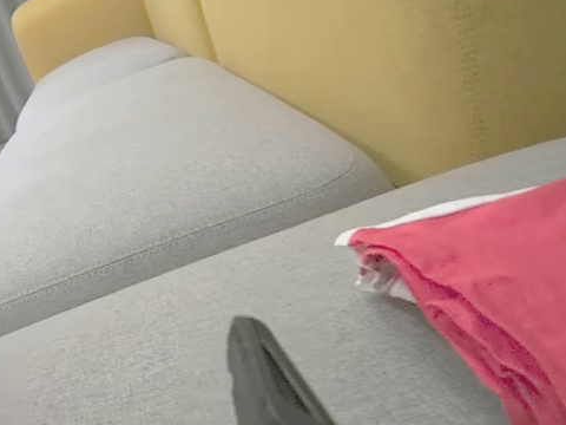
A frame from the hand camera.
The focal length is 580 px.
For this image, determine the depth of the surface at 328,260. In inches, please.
14.3 in
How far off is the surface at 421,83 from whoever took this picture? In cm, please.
61.7 cm
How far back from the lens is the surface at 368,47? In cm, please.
67.8 cm
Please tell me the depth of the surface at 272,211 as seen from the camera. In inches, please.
22.7 in
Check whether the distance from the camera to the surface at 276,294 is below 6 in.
no
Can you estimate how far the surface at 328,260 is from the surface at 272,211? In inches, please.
8.6 in
